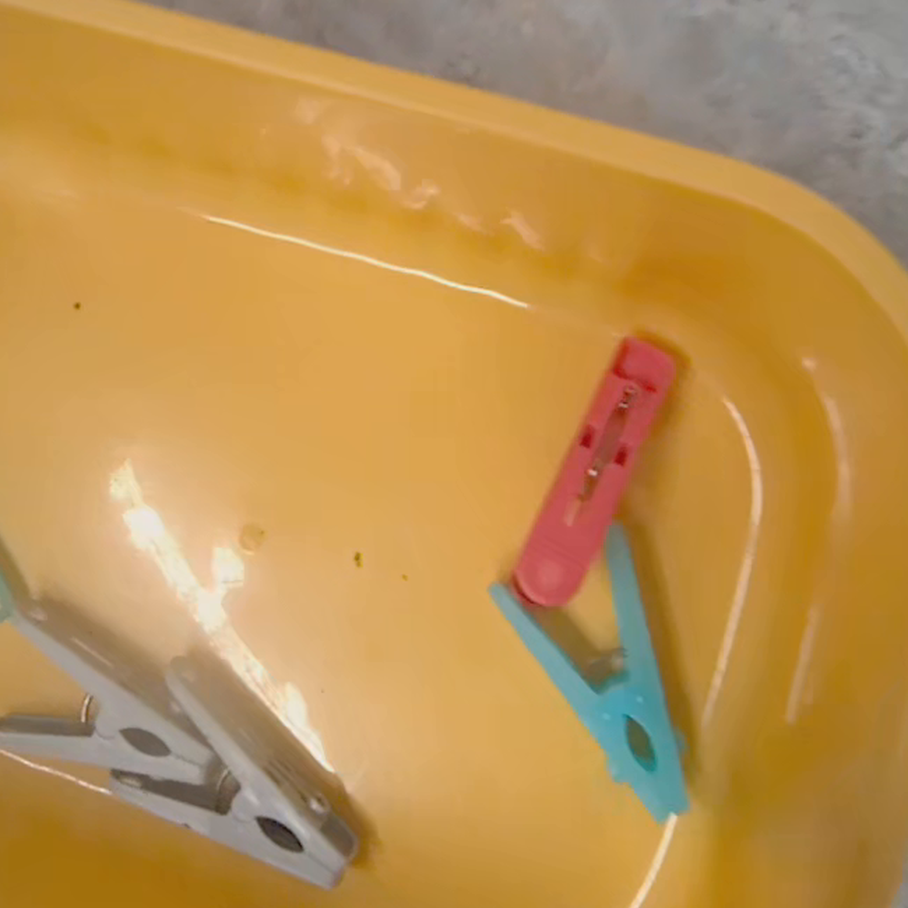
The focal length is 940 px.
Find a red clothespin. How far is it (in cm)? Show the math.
Position in the image: (598, 474)
Edges: (536, 605), (652, 344)
Size in pixels = sqrt((652 - 536)^2 + (605 - 344)^2) = 286 px
Physical size ≈ 5.8 cm
Distance = focal length * physical size / size in pixels = 940 * 5.8 / 286 = 19.1 cm
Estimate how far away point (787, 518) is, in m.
0.202
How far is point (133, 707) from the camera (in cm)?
20.9
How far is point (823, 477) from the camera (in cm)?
19.3
